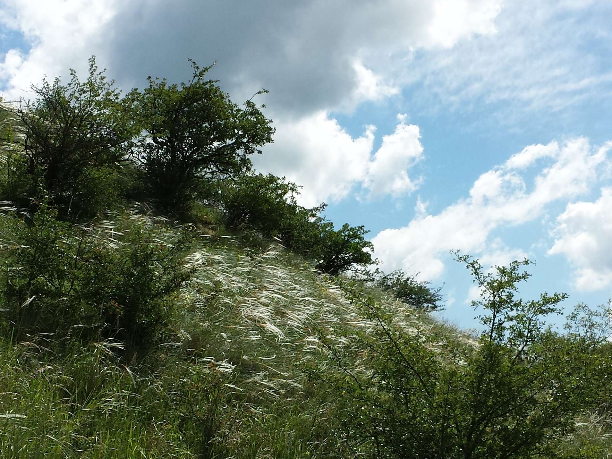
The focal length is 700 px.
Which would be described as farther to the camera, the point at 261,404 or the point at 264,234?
the point at 264,234

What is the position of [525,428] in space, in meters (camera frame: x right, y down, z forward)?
(1.71, 1.56, 5.46)

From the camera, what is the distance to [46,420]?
4.49 meters

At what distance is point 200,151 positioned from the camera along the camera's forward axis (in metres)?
13.6

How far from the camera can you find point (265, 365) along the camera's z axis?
6882mm

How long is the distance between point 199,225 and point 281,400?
7.34m

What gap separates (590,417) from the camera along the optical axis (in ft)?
32.9

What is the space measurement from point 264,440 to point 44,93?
7.58 metres

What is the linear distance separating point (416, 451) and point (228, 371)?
70.8 inches

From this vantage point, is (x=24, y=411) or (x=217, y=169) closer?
(x=24, y=411)

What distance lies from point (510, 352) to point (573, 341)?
757mm

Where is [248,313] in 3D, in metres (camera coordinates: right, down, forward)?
(-0.64, 0.94, 7.69)

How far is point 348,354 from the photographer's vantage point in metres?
6.82

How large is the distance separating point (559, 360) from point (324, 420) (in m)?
2.01

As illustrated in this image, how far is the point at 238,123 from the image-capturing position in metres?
13.7

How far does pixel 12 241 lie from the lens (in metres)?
7.87

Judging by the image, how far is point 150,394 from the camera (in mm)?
5537

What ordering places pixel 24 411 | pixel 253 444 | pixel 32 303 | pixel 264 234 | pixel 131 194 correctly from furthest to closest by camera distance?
pixel 264 234 > pixel 131 194 > pixel 32 303 > pixel 253 444 > pixel 24 411

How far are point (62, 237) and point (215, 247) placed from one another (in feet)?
15.8

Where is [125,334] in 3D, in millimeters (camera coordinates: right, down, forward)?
(-1658, 966, 6307)

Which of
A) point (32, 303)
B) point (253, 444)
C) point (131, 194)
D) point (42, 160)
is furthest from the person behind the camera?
point (131, 194)

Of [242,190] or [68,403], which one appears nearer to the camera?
[68,403]

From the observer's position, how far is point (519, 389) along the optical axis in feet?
18.2
